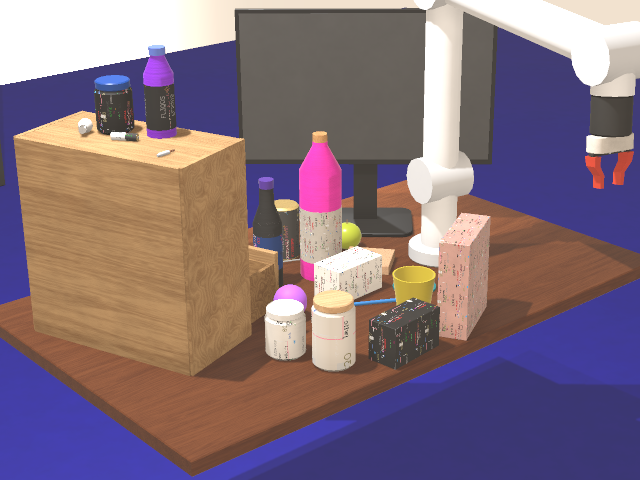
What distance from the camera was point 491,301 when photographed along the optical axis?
2.486m

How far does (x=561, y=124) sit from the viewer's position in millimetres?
5997

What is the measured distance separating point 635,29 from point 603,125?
17.0 centimetres

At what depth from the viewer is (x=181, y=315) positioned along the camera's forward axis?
7.112ft

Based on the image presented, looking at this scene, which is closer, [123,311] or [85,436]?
[123,311]

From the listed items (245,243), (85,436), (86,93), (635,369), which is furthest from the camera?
(86,93)

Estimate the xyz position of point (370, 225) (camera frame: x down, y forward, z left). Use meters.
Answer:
(-0.034, 2.854, -0.117)

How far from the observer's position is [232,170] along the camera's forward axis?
2195 millimetres

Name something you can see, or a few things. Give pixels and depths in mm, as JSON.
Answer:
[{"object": "monitor", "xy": [354, 94], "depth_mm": 2770}]

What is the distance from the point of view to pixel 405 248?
274.9 centimetres

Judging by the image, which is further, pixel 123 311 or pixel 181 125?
pixel 181 125

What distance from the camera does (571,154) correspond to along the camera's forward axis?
18.257ft

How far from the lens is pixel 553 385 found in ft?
11.757

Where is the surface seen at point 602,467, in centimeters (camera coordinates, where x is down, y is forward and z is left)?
(58.7, 317.9, -72.9)

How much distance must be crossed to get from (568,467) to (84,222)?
5.136ft

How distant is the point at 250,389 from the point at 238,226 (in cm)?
30.1

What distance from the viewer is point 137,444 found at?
3.306 meters

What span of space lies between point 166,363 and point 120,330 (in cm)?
11.0
